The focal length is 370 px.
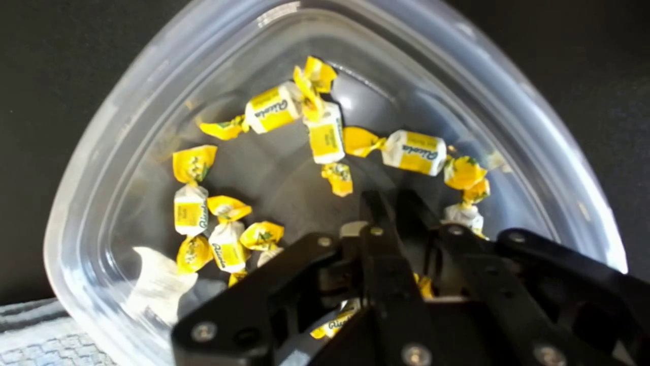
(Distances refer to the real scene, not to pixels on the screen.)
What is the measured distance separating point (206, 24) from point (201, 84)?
0.078 ft

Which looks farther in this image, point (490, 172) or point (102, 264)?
point (102, 264)

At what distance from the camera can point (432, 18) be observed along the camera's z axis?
0.134m

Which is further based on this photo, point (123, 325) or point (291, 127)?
point (123, 325)

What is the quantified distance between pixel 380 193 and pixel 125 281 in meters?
0.136

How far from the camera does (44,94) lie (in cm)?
17.5

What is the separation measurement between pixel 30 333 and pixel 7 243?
0.052 meters

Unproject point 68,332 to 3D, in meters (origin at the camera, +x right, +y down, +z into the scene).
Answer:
(-0.138, 0.079, 0.199)

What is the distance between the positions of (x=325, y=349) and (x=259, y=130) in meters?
0.100

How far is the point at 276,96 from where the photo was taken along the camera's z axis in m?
0.150

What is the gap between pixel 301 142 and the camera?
163 millimetres

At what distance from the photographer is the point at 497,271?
3.88 inches

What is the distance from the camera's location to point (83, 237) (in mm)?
173

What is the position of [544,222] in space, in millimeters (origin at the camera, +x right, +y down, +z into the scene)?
(90, 16, 154)

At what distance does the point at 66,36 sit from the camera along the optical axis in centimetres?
16.4

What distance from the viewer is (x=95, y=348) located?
7.97 inches
